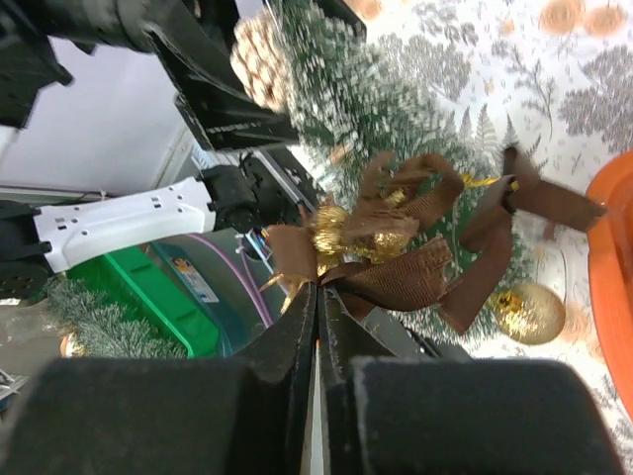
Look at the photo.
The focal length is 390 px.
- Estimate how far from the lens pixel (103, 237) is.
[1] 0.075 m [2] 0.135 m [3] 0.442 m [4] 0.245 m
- 3
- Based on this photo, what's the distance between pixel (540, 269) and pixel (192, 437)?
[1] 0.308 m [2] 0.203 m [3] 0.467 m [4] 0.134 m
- 3
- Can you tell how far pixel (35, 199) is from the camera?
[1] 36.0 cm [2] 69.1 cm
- 2
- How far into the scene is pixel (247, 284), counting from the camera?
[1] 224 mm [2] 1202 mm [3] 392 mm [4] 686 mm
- 4
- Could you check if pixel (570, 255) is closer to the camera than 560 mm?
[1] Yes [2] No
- 1
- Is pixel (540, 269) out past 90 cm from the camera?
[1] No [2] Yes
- 1
